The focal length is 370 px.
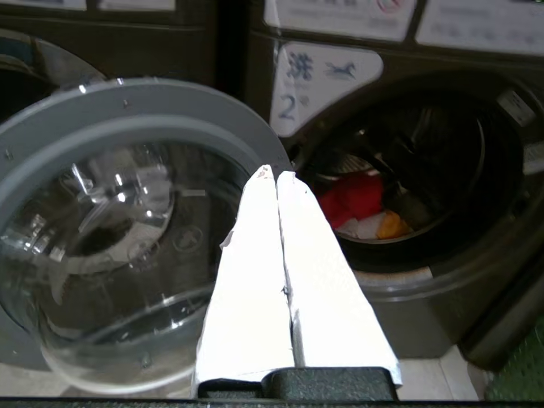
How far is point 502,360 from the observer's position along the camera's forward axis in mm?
1089

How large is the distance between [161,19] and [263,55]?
14.4 centimetres

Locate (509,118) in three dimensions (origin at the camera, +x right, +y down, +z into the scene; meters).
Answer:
(0.410, -0.149, 0.677)

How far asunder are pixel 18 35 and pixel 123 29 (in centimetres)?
14.5

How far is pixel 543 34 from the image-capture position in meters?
0.53

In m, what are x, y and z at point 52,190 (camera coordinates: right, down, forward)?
(-0.255, -0.016, 0.410)

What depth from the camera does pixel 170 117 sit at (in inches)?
17.39

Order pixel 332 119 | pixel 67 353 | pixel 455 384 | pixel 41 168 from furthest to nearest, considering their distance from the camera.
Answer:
pixel 455 384 > pixel 332 119 > pixel 67 353 > pixel 41 168

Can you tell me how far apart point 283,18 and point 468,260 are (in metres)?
0.69

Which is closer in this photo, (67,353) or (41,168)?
(41,168)

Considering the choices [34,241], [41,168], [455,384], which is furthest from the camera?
[455,384]

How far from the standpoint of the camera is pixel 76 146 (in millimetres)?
389

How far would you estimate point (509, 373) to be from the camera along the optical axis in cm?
99.1

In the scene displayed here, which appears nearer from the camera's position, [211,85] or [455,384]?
[211,85]

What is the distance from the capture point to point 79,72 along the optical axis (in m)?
0.51

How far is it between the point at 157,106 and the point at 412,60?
1.177 ft

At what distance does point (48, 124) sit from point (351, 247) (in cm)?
72.1

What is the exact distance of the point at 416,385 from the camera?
104.8 centimetres

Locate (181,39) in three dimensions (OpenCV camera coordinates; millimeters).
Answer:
(-124, -223, 493)

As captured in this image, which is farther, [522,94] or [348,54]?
[522,94]

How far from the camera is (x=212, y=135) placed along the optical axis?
19.14 inches

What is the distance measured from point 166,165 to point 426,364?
3.265ft

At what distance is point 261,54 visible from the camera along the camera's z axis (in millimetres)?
519
